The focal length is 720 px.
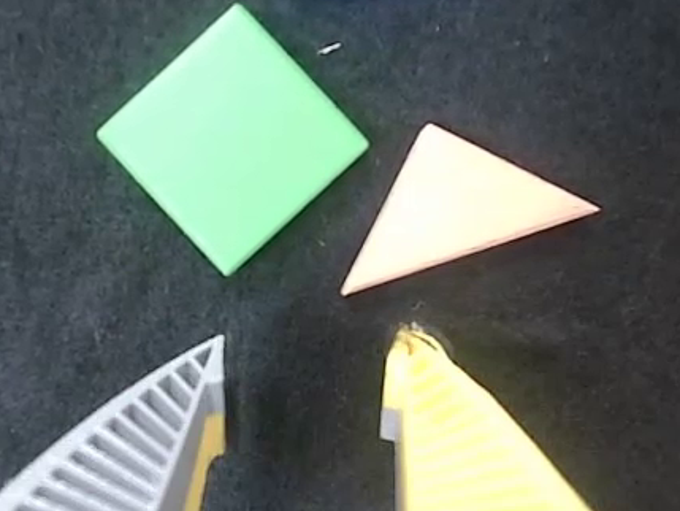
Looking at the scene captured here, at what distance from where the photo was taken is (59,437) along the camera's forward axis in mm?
134

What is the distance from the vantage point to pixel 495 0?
14.0 cm

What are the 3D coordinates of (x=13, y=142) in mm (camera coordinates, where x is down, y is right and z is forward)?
(-22, -62, 132)

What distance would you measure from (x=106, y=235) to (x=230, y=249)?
0.085 ft

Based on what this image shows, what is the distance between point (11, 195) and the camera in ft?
0.43

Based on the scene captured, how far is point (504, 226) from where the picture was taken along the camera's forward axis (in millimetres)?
134

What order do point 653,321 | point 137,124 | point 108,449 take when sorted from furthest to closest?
1. point 653,321
2. point 137,124
3. point 108,449

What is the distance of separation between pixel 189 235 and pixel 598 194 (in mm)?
78

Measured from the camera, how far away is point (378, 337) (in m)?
0.14

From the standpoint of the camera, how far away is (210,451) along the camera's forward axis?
116mm

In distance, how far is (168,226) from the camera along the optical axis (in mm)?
136

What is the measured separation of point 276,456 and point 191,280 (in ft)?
0.12

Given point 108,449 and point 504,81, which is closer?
point 108,449

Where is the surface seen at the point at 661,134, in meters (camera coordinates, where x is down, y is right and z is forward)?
(-0.023, 0.061, 0.144)

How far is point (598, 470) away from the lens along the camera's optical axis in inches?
5.73

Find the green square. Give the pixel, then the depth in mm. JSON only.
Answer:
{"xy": [235, 137], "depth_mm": 127}

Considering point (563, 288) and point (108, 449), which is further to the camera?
point (563, 288)

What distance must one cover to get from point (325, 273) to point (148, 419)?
0.05 metres
